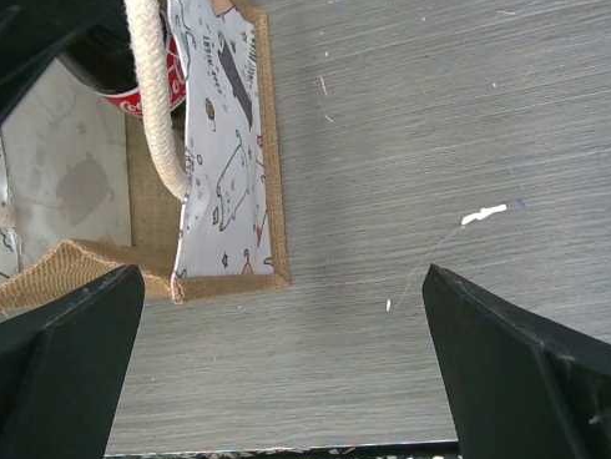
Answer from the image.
the spot at <111, 267> range from camera: 9.0 in
the spot at <5, 367> or the spot at <109, 135> farther away: The spot at <109, 135>
measured distance the spot at <109, 135> to the spot at <111, 267>: 7.8 in
the spot at <298, 444> distance to camera: 14.2 in
